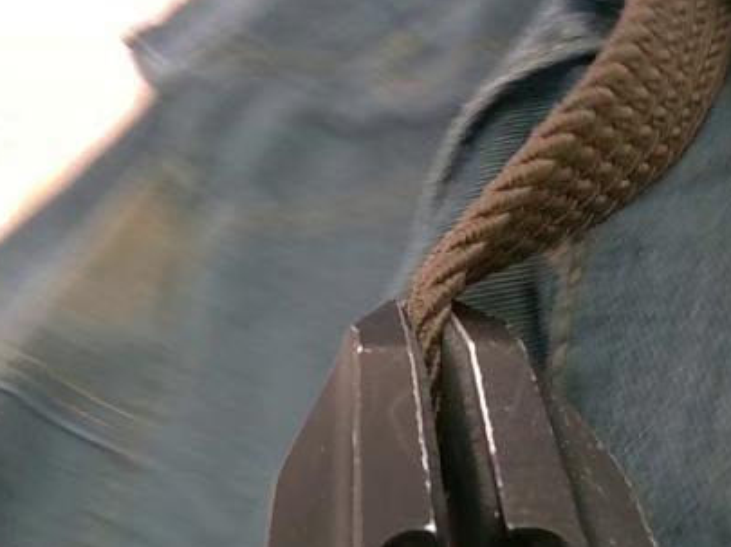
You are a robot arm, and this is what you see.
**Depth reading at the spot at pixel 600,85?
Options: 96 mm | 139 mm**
96 mm

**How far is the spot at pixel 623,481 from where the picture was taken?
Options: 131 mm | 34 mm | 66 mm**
66 mm

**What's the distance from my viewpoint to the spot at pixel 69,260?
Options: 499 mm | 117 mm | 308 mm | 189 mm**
308 mm

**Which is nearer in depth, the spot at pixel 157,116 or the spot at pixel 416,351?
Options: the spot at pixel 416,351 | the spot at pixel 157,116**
the spot at pixel 416,351

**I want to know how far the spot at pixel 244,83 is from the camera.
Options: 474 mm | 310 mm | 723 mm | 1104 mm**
310 mm

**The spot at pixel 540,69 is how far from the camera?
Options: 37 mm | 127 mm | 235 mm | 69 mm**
127 mm

